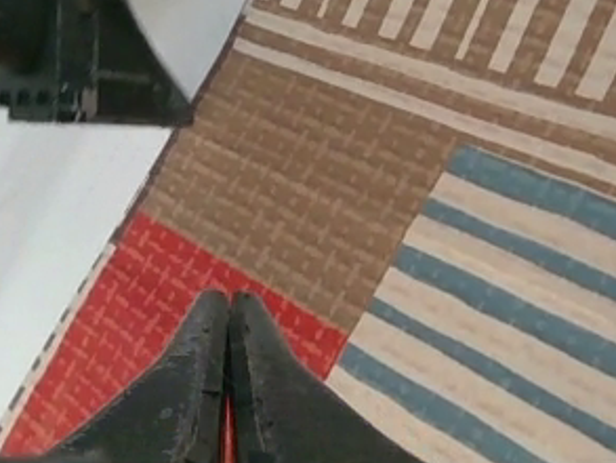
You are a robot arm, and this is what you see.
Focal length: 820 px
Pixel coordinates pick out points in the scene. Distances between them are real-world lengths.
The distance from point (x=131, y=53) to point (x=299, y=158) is 10.1 centimeters.
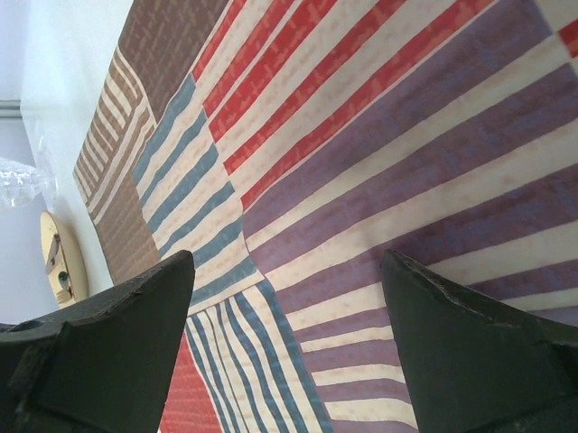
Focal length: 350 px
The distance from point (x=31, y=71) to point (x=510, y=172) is 71.9 centimeters.
